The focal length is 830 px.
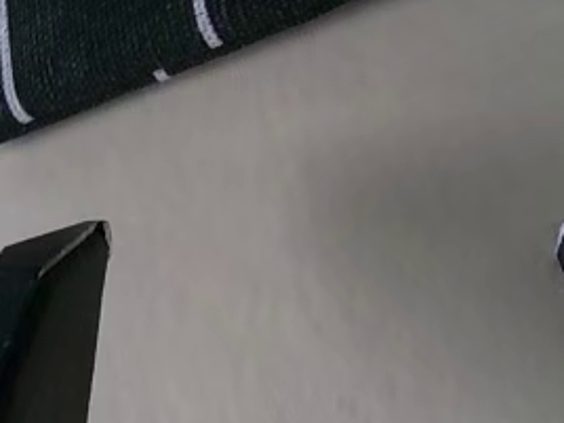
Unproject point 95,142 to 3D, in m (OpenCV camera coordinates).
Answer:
(-0.033, -0.012, 0.148)

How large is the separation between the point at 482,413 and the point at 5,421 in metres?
0.065

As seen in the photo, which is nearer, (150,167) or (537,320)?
(537,320)

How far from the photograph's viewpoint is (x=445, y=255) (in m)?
0.114

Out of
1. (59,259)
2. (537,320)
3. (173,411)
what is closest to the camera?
(59,259)

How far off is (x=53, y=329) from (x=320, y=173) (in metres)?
0.058

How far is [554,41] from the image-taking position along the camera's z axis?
11.1cm

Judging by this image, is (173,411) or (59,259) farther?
(173,411)

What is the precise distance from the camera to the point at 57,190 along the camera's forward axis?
149mm

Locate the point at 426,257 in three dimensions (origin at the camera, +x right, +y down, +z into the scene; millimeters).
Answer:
(20, 7, 115)

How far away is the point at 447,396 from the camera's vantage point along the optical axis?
0.111 meters

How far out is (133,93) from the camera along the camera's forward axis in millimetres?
146

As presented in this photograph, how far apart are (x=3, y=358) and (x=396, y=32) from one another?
0.078 m

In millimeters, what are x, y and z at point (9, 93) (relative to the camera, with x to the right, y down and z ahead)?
(-46, -20, 140)

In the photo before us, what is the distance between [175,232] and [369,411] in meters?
0.043

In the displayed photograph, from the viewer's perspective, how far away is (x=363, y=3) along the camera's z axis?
4.95 inches

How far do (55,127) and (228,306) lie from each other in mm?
51

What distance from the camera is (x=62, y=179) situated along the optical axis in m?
0.149

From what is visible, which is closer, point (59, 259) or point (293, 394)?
point (59, 259)

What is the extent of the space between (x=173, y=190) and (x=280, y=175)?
2.0 cm

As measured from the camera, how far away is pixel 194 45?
126 mm

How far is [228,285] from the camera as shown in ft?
0.424

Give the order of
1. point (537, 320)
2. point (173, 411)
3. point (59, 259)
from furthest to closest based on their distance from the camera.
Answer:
point (173, 411)
point (537, 320)
point (59, 259)
